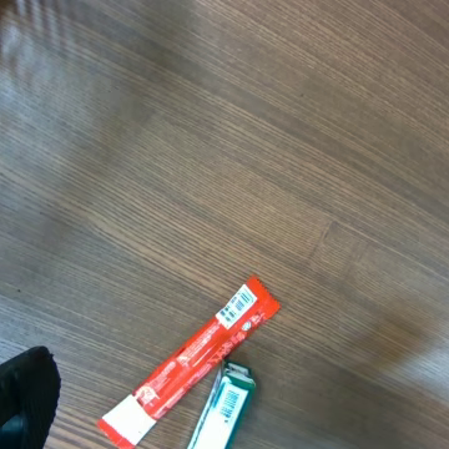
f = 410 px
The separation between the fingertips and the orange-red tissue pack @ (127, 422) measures twenty-five centimetres.
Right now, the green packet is twenty centimetres from the gripper tips.
